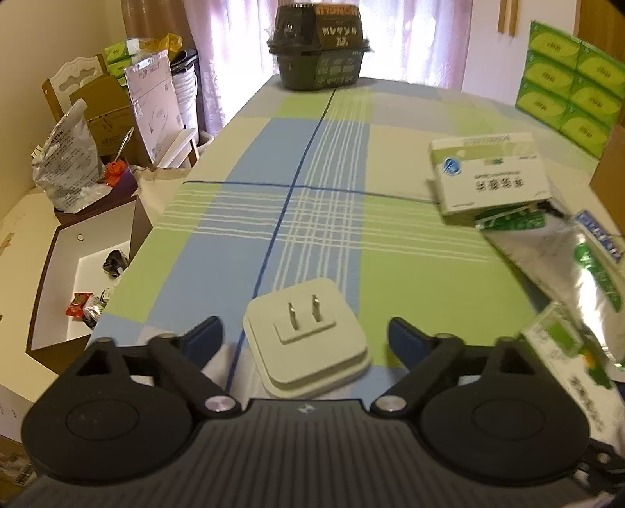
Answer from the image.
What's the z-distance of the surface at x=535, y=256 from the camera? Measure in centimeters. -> 19.3 cm.
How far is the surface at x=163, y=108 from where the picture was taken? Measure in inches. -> 29.8 in.
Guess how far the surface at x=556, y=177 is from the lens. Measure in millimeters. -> 326 mm.
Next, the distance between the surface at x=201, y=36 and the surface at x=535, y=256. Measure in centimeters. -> 118.0 cm.
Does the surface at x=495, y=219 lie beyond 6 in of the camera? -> Yes.
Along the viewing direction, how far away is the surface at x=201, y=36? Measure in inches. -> 32.0 in.
